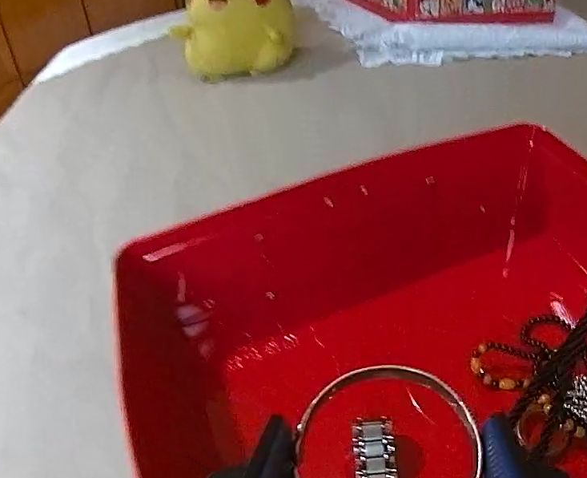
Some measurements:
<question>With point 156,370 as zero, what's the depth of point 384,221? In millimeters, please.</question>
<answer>Looks like 70 mm.</answer>
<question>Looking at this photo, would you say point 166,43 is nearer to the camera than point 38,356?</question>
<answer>nope</answer>
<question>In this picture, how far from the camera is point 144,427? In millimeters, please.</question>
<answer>About 167 mm from the camera.</answer>
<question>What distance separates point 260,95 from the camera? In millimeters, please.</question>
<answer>Somewhere near 499 mm.</answer>
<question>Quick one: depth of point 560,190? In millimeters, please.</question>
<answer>The camera is 255 mm from point 560,190.</answer>
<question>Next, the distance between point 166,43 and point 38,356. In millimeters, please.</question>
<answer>Roughly 593 mm.</answer>
